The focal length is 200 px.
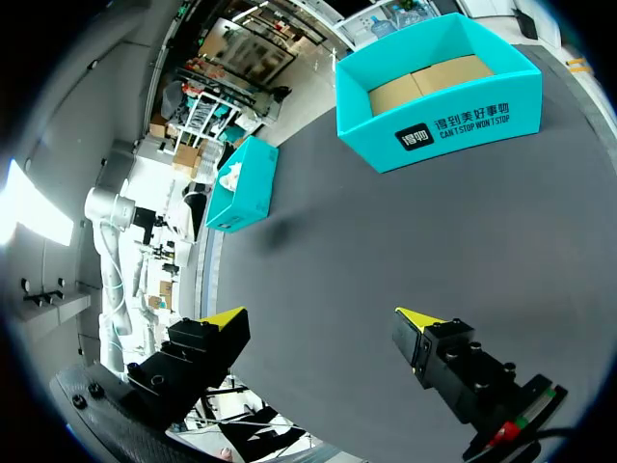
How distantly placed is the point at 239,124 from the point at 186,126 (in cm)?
119.1

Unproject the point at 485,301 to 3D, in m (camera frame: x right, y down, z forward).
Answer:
(0.242, 0.094, 0.216)

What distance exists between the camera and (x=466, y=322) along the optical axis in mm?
230

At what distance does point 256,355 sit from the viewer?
58.3cm

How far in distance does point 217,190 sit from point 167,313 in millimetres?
4255

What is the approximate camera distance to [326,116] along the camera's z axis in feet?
1.94

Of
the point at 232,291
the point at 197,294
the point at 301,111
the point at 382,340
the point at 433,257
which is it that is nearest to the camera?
the point at 433,257

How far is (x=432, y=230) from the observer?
303 mm

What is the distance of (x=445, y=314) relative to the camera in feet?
0.84

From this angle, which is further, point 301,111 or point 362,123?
point 301,111

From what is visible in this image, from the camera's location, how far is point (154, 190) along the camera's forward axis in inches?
137.82

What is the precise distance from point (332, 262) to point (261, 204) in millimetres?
373

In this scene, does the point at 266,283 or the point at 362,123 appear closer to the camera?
the point at 362,123

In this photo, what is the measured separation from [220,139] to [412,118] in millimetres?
4244

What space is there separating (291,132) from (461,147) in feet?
8.30

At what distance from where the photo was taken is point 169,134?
3.30 metres

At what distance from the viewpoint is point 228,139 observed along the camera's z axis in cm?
325.6

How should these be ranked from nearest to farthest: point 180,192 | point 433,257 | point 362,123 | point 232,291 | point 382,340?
point 362,123
point 433,257
point 382,340
point 232,291
point 180,192

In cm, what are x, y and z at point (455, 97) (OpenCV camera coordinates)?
(18.2, -19.1, 18.1)

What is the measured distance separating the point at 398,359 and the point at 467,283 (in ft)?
0.57

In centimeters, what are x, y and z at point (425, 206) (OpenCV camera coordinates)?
(18.1, -5.4, 31.9)

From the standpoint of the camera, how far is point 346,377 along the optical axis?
1.134 ft

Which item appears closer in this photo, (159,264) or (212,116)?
(212,116)
